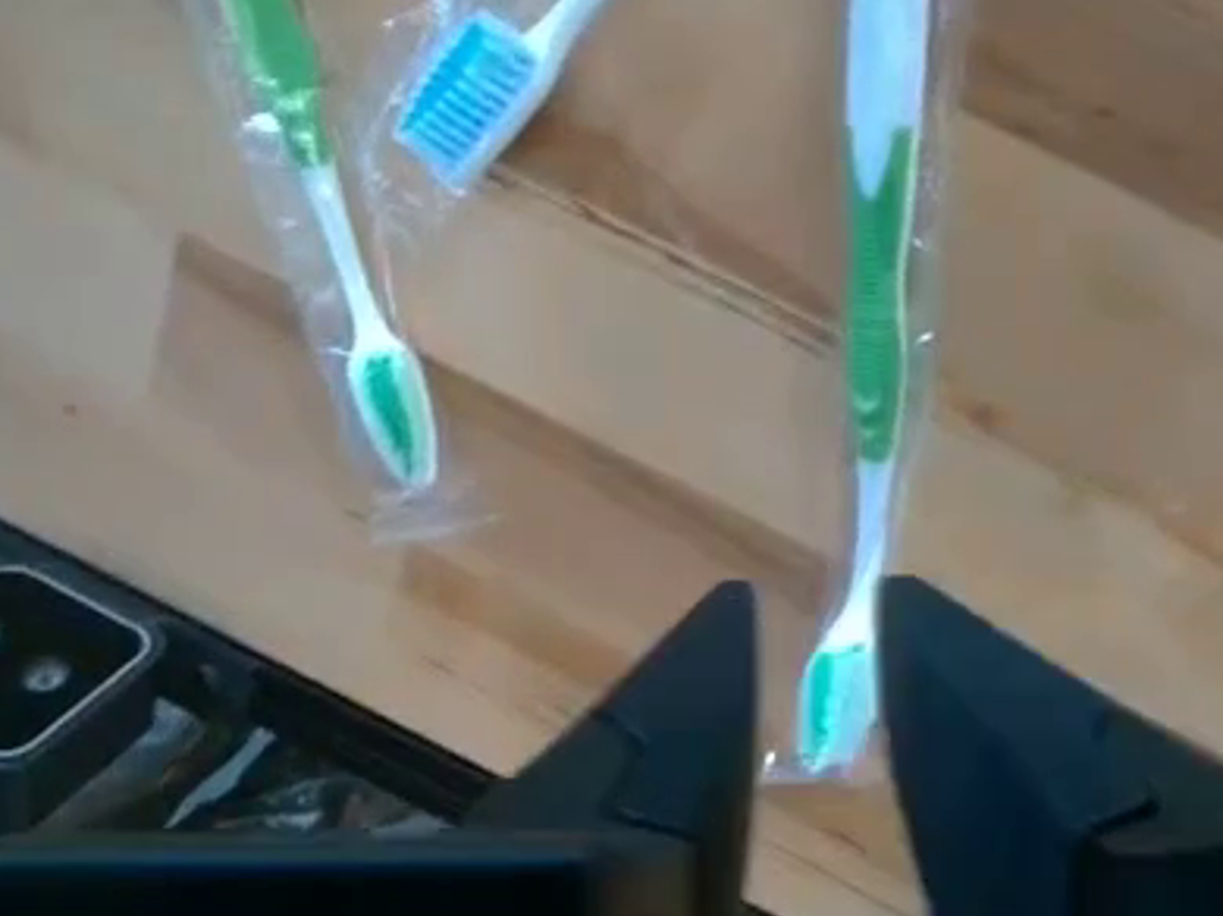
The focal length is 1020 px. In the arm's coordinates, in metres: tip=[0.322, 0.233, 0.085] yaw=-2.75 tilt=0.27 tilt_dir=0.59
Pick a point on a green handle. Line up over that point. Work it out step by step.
Green handle: pixel (879, 214)
Spot straight below the gripper: (922, 351)
Error right in the picture: about -0.009 m
Error up in the picture: about 0.025 m
Picture right, in the arm's axes = (cos(yaw), sin(yaw)) = (cos(-2.75), sin(-2.75)) = (-0.924, -0.382)
Picture up, in the arm's axes = (-sin(yaw), cos(yaw)) = (0.382, -0.924)
Move = error right * picture right + error up * picture up = -0.009 * (-0.924, -0.382) + 0.025 * (0.382, -0.924) = (0.018, -0.020) m
Target = tip + move = (0.322, 0.233) + (0.018, -0.020) = (0.340, 0.213) m
Distance to move = sqrt(0.018^2 + (-0.020)^2) = 0.027 m
Already lined up (within 0.02 m)? 0.027 >= 0.02, so no
